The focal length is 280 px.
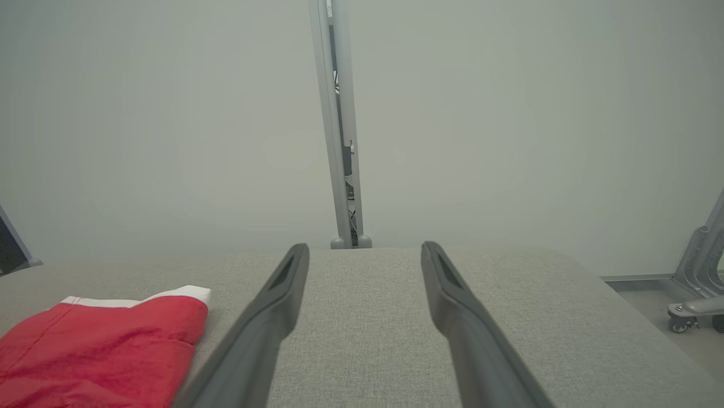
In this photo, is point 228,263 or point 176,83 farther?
point 176,83

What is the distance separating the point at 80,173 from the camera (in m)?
0.725

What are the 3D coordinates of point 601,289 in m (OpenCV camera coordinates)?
(0.318, 0.083, 0.356)

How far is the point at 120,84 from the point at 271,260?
59.4 centimetres

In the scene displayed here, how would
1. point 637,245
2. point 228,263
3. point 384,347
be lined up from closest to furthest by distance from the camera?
point 384,347, point 228,263, point 637,245

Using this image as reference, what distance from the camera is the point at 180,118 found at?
2.188ft

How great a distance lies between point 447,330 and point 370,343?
0.220 meters

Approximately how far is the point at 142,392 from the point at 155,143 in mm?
672

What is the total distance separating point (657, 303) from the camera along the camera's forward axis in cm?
75.3

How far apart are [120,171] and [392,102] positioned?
0.727m

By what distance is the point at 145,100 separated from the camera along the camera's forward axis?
65.1 centimetres

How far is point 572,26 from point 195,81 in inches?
32.50

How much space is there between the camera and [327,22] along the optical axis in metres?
0.587

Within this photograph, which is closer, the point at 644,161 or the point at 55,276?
the point at 55,276

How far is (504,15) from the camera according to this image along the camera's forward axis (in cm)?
55.4

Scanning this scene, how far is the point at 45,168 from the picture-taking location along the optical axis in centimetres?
71.8

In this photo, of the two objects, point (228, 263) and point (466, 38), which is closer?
point (228, 263)

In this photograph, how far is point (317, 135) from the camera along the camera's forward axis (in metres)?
0.679

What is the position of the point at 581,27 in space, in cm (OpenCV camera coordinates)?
(46.2, -41.3, 55.2)

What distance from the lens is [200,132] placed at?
68.1 cm

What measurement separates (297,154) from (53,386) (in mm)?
589

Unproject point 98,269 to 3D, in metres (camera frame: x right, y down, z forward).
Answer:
(-0.461, 0.076, 0.481)

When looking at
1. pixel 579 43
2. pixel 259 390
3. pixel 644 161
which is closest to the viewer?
pixel 259 390
